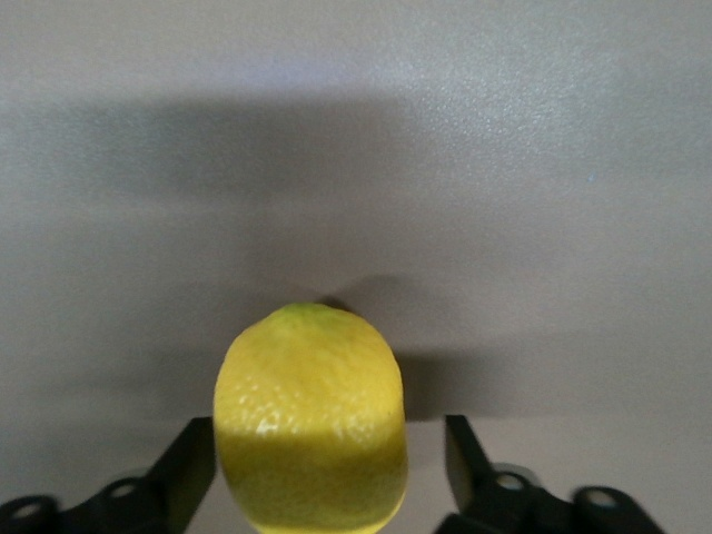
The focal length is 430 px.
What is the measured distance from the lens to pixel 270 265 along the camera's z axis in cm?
15.8

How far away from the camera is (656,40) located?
133mm

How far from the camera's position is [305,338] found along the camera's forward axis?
0.425 ft

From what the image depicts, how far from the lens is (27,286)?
16.1 centimetres

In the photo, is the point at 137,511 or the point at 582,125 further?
the point at 582,125

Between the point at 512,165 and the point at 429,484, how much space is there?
13.6cm

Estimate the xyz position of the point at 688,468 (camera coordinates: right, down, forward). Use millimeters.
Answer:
(139, 84, 180)

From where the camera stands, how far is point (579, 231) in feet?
0.498

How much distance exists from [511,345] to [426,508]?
0.086 m

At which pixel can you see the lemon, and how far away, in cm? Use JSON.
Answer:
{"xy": [310, 418], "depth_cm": 12.0}

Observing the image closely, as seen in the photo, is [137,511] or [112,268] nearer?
[137,511]

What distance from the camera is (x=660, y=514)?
18.8 centimetres

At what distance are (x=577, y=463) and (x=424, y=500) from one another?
2.65 inches

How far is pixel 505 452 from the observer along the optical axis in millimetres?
180

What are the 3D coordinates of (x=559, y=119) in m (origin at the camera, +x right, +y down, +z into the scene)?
(0.066, -0.049, 0.141)

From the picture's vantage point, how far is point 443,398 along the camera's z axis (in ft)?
0.570

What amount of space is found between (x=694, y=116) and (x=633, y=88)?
23 mm

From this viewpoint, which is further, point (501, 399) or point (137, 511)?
point (501, 399)
